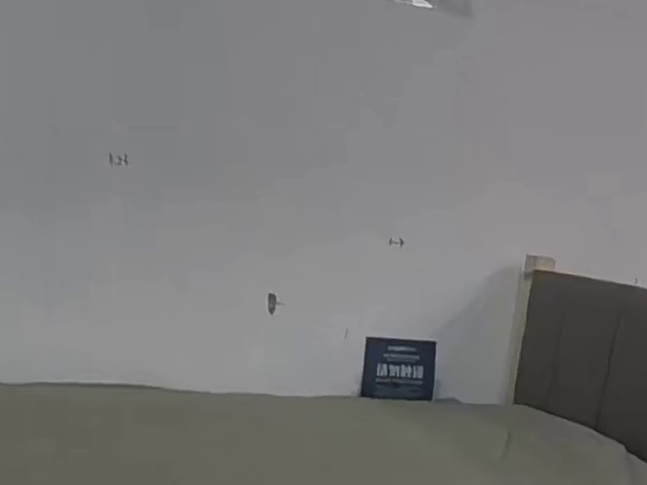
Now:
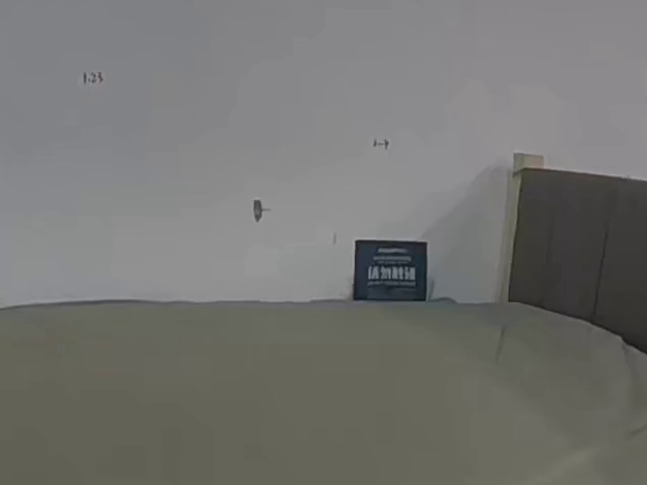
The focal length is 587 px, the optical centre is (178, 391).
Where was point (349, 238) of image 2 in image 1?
[360, 335]
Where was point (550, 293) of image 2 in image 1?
[555, 398]
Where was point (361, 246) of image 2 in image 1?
[371, 343]
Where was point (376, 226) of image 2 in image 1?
[387, 324]
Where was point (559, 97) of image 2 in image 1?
[572, 199]
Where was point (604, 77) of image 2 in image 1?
[616, 179]
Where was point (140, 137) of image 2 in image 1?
[162, 223]
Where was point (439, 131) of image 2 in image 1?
[453, 232]
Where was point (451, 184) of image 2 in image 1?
[462, 284]
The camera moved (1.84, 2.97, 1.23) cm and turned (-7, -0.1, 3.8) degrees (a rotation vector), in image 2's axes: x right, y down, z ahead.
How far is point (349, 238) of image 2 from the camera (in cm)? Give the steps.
In image 1: (360, 335)
Lens distortion: too large to triangulate
Estimated depth: about 123.8 cm
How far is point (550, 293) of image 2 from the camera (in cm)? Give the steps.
In image 1: (555, 398)
Lens distortion: too large to triangulate
Estimated depth: about 102.2 cm
